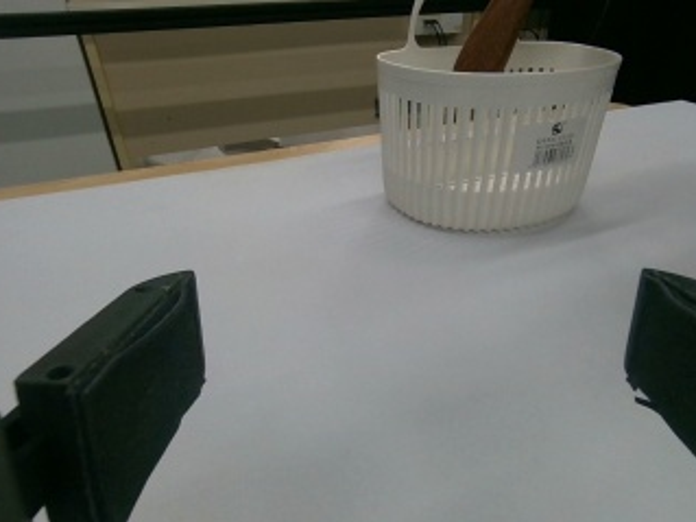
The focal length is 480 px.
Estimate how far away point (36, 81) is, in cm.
116.5
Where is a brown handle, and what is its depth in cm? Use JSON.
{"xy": [489, 33], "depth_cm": 31.3}
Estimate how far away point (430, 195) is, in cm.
30.9
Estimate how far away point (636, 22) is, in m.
1.08
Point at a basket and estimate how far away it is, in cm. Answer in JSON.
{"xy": [494, 136], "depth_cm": 27.5}
